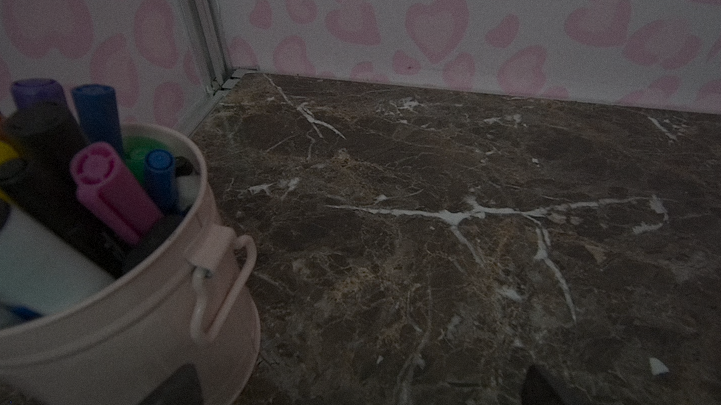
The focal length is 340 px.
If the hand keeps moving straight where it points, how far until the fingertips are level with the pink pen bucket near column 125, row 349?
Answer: 0.5 inches
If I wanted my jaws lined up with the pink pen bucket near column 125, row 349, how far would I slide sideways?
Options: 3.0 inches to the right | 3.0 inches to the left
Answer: 3.0 inches to the left
